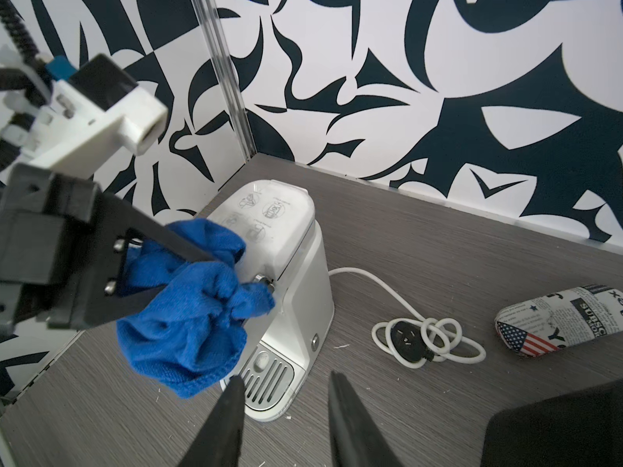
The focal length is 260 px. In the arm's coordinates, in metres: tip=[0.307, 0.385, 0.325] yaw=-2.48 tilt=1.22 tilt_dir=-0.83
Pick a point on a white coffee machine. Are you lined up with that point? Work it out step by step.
White coffee machine: at (295, 251)
Spot straight below the gripper: (345, 461)
Error right in the image ≈ -0.016 m
Error up in the image ≈ 0.128 m
Image right, in the arm's axes = (cos(yaw), sin(yaw)) = (cos(-2.48), sin(-2.48)) = (-0.789, -0.614)
Image up, in the arm's axes = (-sin(yaw), cos(yaw)) = (0.614, -0.789)
Move = error right × image right + error up × image up = -0.016 × (-0.789, -0.614) + 0.128 × (0.614, -0.789) = (0.091, -0.091) m
New position = tip + move = (0.307, 0.385) + (0.091, -0.091) = (0.398, 0.294) m
Distance to move = √(0.091² + (-0.091)²) = 0.129 m
Lined up (within 0.02 m)? 0.129 ≥ 0.02, so no
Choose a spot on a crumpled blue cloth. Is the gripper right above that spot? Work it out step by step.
Crumpled blue cloth: at (191, 335)
Spot straight below the gripper: (345, 461)
Error right in the image ≈ -0.069 m
Error up in the image ≈ 0.037 m
Image right, in the arm's axes = (cos(yaw), sin(yaw)) = (cos(-2.48), sin(-2.48)) = (-0.789, -0.614)
Image up, in the arm's axes = (-sin(yaw), cos(yaw)) = (0.614, -0.789)
Move = error right × image right + error up × image up = -0.069 × (-0.789, -0.614) + 0.037 × (0.614, -0.789) = (0.077, 0.013) m
New position = tip + move = (0.307, 0.385) + (0.077, 0.013) = (0.384, 0.398) m
Distance to move = √(0.077² + 0.013²) = 0.078 m
Lined up (within 0.02 m)? 0.078 ≥ 0.02, so no
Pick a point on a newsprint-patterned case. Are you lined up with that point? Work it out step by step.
Newsprint-patterned case: at (566, 320)
Spot straight below the gripper: (345, 461)
Error right in the image ≈ 0.294 m
Error up in the image ≈ 0.124 m
Image right, in the arm's axes = (cos(yaw), sin(yaw)) = (cos(-2.48), sin(-2.48)) = (-0.789, -0.614)
Image up, in the arm's axes = (-sin(yaw), cos(yaw)) = (0.614, -0.789)
Move = error right × image right + error up × image up = 0.294 × (-0.789, -0.614) + 0.124 × (0.614, -0.789) = (-0.156, -0.278) m
New position = tip + move = (0.307, 0.385) + (-0.156, -0.278) = (0.151, 0.107) m
Distance to move = √((-0.156)² + (-0.278)²) = 0.319 m
Lined up (within 0.02 m)? 0.319 ≥ 0.02, so no
